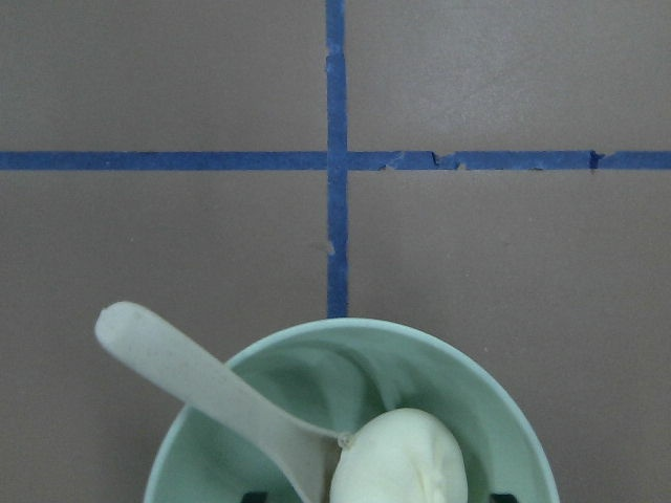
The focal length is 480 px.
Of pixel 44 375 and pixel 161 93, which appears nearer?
pixel 44 375

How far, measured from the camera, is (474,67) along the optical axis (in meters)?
0.247

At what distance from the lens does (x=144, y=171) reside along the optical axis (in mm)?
237

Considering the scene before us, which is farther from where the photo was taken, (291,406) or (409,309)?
(409,309)

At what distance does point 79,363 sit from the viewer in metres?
0.220

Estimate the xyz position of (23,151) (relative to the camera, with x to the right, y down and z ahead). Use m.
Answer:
(-0.155, -0.049, 0.240)

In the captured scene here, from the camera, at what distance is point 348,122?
242 mm

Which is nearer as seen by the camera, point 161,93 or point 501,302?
point 501,302

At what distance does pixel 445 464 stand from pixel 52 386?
174 millimetres

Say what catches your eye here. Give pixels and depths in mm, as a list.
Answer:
- bowl [472, 368]: 163 mm

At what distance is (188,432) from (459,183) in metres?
0.161

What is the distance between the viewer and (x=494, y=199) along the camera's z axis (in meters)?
0.234

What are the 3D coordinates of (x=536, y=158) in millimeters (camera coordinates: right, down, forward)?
(98, -45, 237)

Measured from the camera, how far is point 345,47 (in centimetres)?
24.9

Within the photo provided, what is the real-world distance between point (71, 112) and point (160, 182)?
0.060 m

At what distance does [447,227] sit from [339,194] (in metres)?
0.054

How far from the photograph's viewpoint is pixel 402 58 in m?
0.248

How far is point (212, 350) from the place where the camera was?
22.1cm
